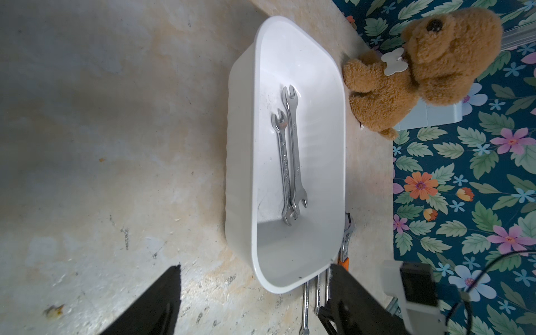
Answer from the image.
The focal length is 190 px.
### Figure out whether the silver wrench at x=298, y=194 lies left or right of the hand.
right

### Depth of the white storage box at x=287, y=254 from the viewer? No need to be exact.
23 centimeters

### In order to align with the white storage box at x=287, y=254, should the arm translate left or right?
right

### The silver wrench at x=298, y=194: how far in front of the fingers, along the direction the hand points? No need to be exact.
16 centimeters

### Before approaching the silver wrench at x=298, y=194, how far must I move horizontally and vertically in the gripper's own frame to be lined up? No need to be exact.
right 5 centimeters, down 7 centimeters

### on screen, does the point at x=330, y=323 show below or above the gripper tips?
below

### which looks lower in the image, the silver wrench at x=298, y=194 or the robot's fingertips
the robot's fingertips

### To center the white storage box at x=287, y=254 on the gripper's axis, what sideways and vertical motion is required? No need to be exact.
right 3 centimeters, down 10 centimeters

